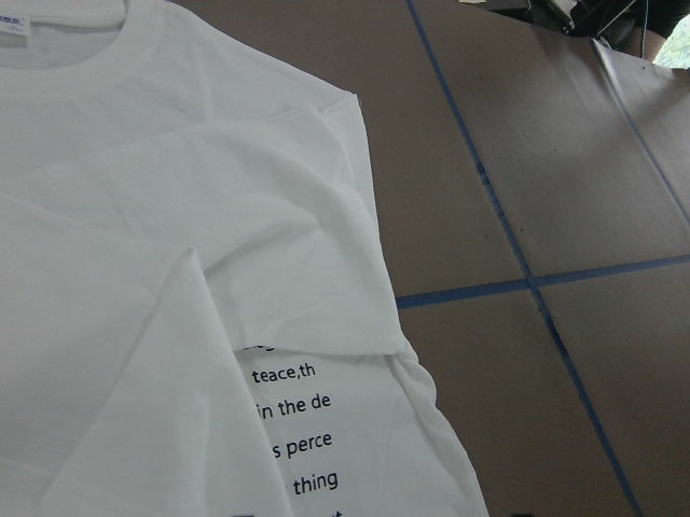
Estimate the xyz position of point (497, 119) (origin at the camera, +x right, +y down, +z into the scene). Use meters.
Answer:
(0.177, -0.166, 0.582)

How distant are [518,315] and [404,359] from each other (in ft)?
0.476

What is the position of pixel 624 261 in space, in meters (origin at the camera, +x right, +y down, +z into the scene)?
(0.326, 0.000, 0.584)

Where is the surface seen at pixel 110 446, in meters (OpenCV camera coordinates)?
(-0.117, 0.092, 0.249)

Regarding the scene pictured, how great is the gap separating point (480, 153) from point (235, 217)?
0.981ft

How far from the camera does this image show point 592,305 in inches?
20.21

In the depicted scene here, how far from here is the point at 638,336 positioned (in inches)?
20.86

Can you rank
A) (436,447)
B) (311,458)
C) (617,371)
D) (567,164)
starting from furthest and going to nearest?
(567,164)
(617,371)
(436,447)
(311,458)

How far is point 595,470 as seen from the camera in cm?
41.3

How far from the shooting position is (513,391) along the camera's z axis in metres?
0.408

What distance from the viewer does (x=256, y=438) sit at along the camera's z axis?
0.283 m

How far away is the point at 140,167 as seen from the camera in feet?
1.092

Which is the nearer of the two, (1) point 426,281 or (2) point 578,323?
(1) point 426,281

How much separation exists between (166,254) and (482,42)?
52.2 centimetres

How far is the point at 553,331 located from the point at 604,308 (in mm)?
95

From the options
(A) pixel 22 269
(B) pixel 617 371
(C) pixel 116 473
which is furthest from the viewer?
(B) pixel 617 371

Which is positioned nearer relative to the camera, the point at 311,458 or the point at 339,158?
the point at 311,458

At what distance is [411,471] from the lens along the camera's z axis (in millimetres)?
333

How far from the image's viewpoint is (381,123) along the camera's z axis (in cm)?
47.5

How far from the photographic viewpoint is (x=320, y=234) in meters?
0.383

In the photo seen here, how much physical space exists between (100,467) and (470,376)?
265 mm

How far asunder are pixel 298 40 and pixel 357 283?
9.75 inches
